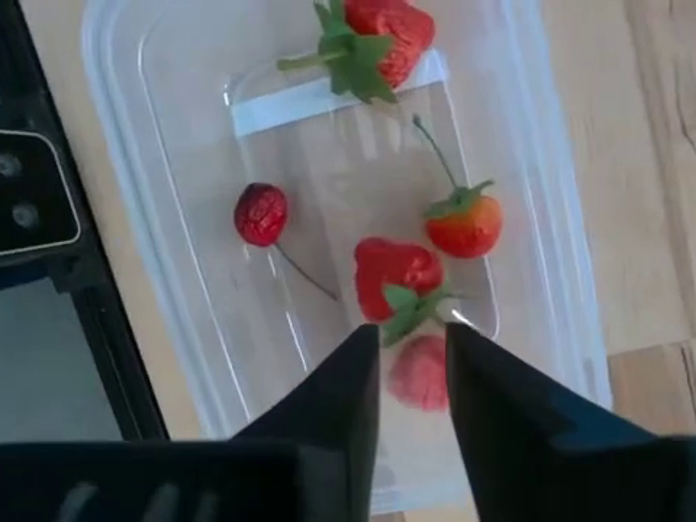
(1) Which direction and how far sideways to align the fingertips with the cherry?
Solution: left 5.2 cm
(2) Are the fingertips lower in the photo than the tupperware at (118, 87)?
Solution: yes
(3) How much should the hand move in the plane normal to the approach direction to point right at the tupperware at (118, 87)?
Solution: left 11.6 cm and up 5.6 cm
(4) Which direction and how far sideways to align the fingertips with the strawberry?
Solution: left 0.2 cm
